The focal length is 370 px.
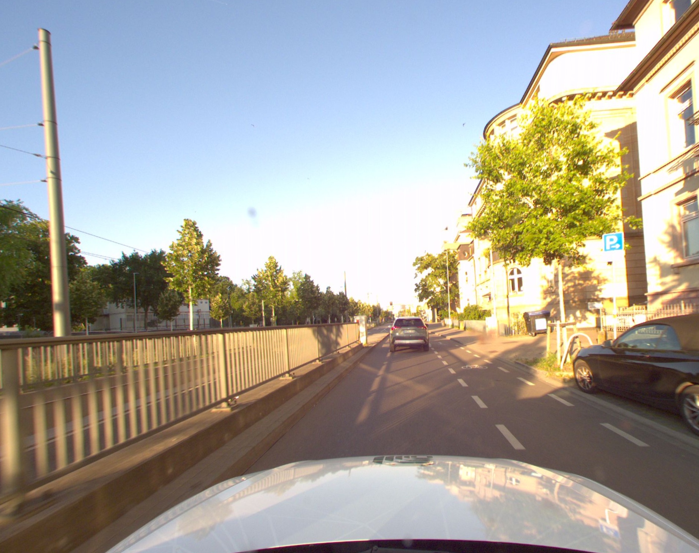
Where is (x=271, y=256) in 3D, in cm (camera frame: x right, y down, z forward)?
(-552, -136, 2793)

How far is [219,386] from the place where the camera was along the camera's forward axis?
4684 millimetres

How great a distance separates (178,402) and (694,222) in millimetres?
14966

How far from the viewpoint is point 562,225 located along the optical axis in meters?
9.20

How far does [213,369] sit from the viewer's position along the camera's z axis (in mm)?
4539

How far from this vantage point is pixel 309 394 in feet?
23.4

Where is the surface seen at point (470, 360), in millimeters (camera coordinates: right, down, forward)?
(4393, 2982, 12601)

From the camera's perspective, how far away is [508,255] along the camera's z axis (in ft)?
33.6

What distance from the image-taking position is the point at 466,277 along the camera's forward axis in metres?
52.5

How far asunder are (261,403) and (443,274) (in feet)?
187

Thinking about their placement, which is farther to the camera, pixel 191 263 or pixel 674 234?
pixel 191 263

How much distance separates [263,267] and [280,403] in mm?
22507

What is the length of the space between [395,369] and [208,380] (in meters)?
7.60

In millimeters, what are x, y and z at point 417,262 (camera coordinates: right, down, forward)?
(12284, -2383, 64791)

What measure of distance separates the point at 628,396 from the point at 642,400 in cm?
36

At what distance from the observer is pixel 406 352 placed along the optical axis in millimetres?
17090

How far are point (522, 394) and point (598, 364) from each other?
1.56 metres

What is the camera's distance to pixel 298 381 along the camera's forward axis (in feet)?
23.5

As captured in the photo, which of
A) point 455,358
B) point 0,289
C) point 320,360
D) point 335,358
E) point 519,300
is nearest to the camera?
point 320,360

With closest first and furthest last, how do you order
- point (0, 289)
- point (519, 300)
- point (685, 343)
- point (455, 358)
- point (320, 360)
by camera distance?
point (685, 343) → point (320, 360) → point (455, 358) → point (519, 300) → point (0, 289)

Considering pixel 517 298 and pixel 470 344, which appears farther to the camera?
pixel 517 298

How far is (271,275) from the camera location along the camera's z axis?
27.4 metres

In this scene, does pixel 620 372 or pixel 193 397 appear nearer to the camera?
pixel 193 397
